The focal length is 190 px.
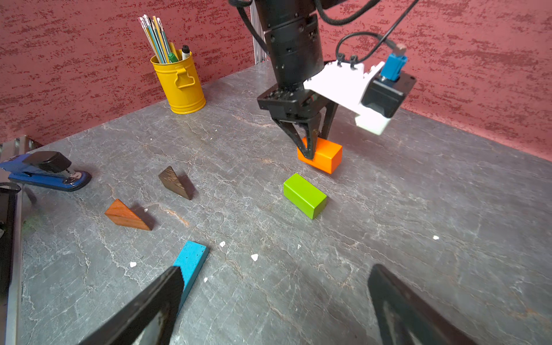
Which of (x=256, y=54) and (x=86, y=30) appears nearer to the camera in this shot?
(x=86, y=30)

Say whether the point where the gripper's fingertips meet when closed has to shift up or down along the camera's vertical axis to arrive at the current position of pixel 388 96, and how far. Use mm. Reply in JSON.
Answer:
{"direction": "up", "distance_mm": 108}

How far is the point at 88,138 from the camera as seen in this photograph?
0.447 metres

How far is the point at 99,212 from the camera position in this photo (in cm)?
30.9

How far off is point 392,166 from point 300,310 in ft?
0.887

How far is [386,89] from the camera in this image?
0.533 feet

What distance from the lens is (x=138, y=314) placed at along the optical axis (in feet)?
0.215

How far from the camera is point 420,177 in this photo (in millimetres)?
327

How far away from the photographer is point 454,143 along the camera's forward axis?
1.244 feet

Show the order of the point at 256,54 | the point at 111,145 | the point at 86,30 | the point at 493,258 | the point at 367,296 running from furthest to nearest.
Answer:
1. the point at 256,54
2. the point at 86,30
3. the point at 111,145
4. the point at 493,258
5. the point at 367,296

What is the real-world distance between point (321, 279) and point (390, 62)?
8.67 inches

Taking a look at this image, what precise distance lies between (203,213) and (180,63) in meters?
0.327

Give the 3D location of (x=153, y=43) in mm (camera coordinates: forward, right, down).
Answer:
(434, -269, -263)

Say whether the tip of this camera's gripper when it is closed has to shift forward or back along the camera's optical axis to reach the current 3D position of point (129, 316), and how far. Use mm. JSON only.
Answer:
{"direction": "back", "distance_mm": 31}

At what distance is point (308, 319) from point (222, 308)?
0.312 feet

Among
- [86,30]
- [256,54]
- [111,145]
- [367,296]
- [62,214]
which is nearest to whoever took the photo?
[367,296]

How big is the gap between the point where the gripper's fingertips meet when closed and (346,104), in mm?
162

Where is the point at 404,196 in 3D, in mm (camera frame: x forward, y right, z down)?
(303, 206, 40)

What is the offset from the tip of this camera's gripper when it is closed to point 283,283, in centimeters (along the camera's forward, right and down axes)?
(13.4, 1.2, 7.6)

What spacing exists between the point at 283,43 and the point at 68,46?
0.564 meters

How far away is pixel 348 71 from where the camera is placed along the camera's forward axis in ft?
0.606

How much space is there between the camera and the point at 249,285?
0.753ft

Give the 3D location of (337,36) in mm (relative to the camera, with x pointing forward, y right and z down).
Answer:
(535, 180, -339)

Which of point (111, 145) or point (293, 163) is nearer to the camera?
point (293, 163)

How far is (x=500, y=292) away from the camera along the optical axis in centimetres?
21.4

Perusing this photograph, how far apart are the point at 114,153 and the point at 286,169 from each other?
364 mm

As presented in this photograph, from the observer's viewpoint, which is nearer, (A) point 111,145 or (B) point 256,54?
(A) point 111,145
